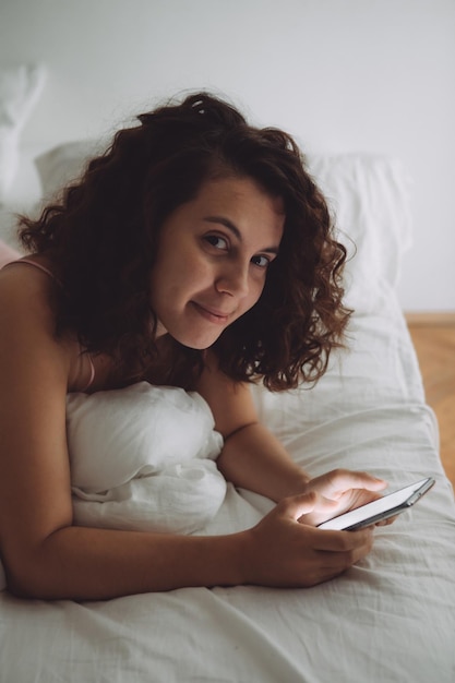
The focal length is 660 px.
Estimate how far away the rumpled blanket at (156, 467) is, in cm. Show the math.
Edge pixels: (68, 445), (222, 445)
Actual span: about 20.1 cm
Apparent span = 222 - 68 = 154 px
Depth = focal length * actual span / apparent span = 660 * 20.1 / 154 = 86.1 cm
